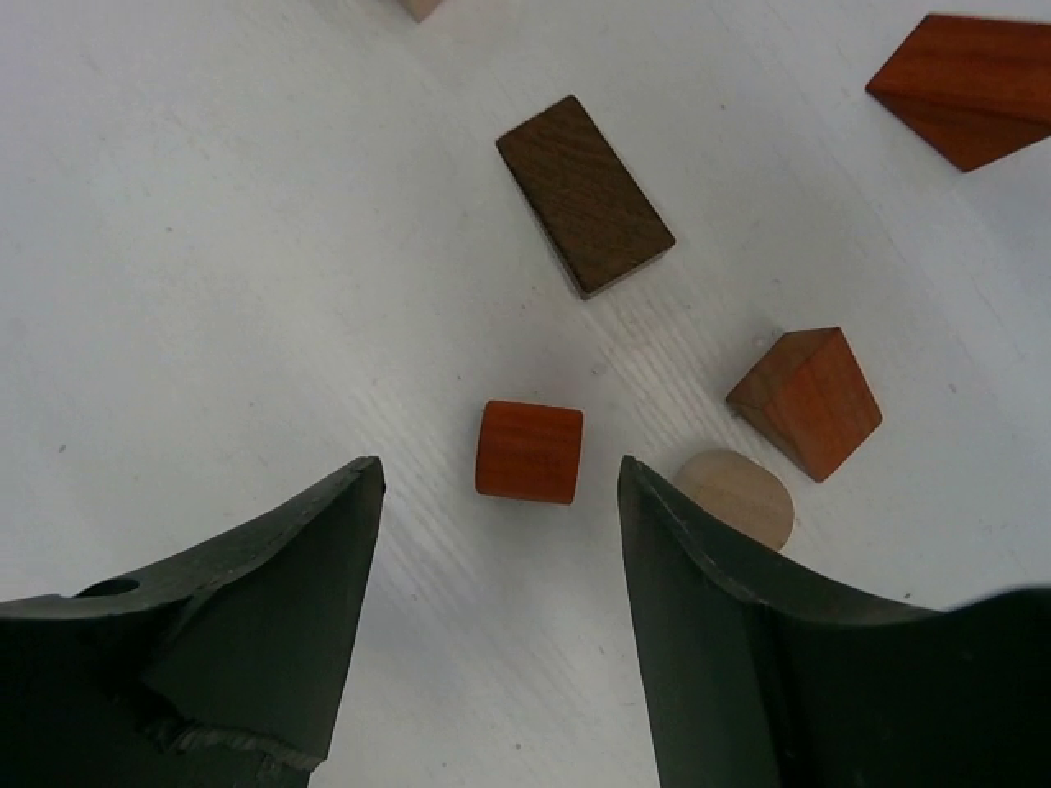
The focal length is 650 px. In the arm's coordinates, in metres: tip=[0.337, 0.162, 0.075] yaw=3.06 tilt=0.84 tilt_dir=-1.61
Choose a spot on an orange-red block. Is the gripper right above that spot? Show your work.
Orange-red block: pixel (531, 444)
Spot straight below the gripper: (511, 454)
Gap right in the picture ~ 0.006 m
Gap up in the picture ~ 0.003 m
Picture right, in the arm's axes = (cos(yaw), sin(yaw)) = (cos(3.06), sin(3.06)) = (-0.997, 0.082)
Picture up, in the arm's axes = (-sin(yaw), cos(yaw)) = (-0.082, -0.997)
Move = gap right * picture right + gap up * picture up = 0.006 * (-0.997, 0.082) + 0.003 * (-0.082, -0.997) = (-0.006, -0.002) m
Goal = tip + move = (0.337, 0.162) + (-0.006, -0.002) = (0.331, 0.160) m
Length of the move = sqrt((-0.006)**2 + (-0.002)**2) = 0.006 m
Lined up (within 0.02 m)? 0.006 < 0.02, so yes
